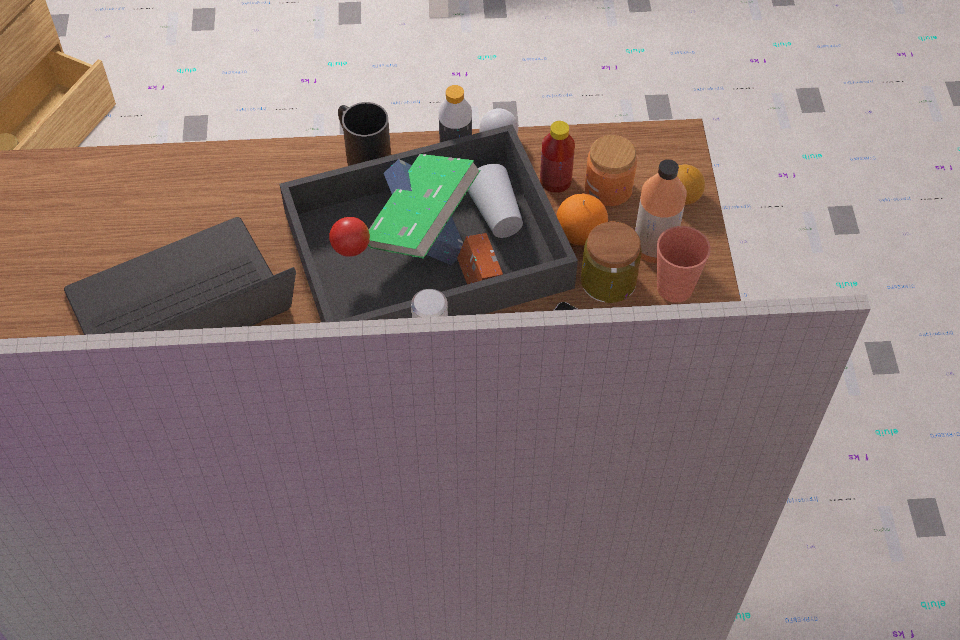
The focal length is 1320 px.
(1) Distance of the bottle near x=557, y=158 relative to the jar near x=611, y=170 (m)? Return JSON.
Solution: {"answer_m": 0.09}
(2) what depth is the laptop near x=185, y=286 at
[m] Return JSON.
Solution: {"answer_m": 2.10}
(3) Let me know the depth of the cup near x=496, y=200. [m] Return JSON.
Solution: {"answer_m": 2.12}
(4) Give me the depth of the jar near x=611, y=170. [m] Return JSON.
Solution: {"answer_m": 2.13}
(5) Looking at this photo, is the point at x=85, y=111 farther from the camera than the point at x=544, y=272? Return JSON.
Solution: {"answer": true}
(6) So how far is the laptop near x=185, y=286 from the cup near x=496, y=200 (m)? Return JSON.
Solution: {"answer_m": 0.51}
